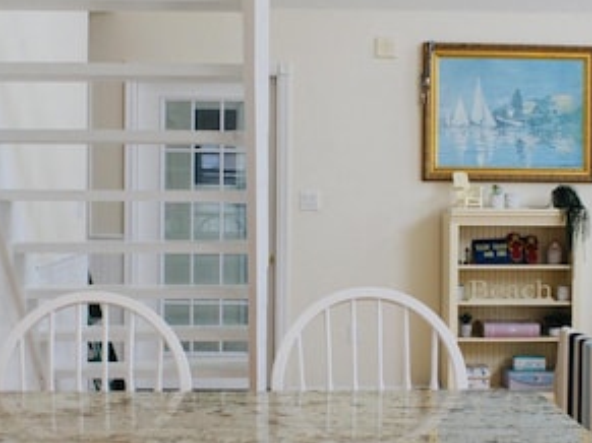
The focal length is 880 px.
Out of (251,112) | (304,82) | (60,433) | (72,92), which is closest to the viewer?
(60,433)

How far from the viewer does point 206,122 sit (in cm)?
528

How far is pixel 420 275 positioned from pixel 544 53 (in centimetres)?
149

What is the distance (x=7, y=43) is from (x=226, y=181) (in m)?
2.34

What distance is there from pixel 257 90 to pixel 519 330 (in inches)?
123

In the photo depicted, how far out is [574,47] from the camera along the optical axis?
17.0 ft

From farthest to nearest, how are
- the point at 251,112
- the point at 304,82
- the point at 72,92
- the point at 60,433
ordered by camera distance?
the point at 304,82, the point at 72,92, the point at 251,112, the point at 60,433

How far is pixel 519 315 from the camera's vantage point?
518 centimetres

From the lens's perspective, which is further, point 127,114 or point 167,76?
point 127,114

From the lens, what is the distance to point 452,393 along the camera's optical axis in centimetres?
186

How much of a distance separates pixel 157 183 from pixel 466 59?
6.41 feet

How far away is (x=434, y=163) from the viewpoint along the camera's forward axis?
5121mm

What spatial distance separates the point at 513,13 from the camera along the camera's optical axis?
5.17 m

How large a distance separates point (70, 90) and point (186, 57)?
1228 millimetres

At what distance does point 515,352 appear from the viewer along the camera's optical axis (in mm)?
5178

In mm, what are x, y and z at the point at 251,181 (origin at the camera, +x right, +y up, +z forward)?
(-125, 112, 2491)

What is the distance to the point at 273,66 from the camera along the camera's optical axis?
5.09 meters

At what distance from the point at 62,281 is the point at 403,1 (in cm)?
258

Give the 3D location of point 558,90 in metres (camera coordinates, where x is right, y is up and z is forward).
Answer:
(1.55, 0.77, 5.17)

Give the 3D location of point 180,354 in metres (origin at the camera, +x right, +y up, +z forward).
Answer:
(-0.26, -0.29, 1.96)

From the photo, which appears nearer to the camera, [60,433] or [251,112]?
[60,433]

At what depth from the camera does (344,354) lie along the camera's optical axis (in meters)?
5.23

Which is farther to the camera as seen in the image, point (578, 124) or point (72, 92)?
point (578, 124)
